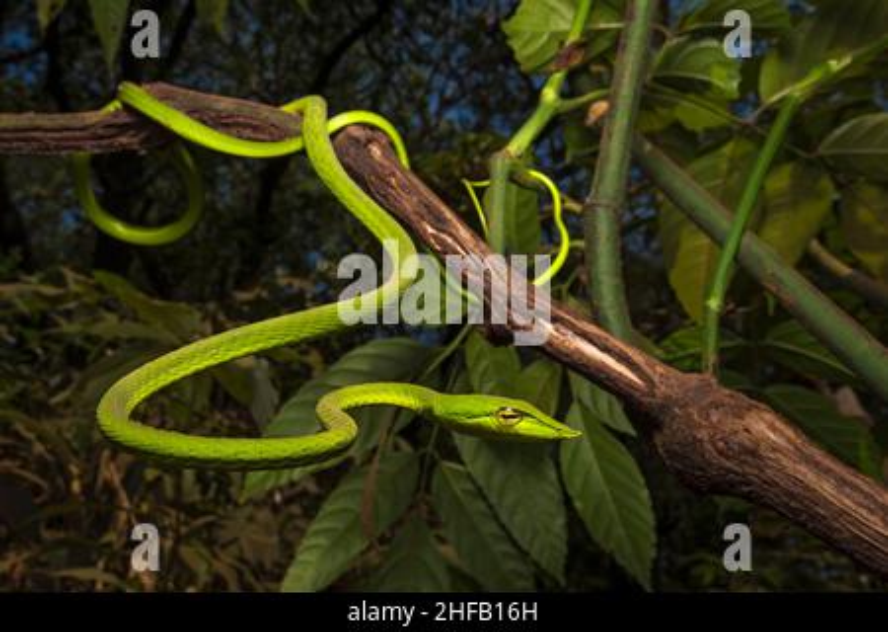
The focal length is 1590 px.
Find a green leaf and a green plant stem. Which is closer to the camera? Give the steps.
Green leaf: at (332, 380), depth ≈ 57.1 cm
Green plant stem: at (739, 232), depth ≈ 47.7 cm
Compare the depths: 47.7 < 57.1
Closer: green plant stem
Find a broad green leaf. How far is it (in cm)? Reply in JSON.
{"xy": [518, 463], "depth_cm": 58.2}
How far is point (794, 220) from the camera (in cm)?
58.8
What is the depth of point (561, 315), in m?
0.435
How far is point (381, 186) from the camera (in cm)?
47.3
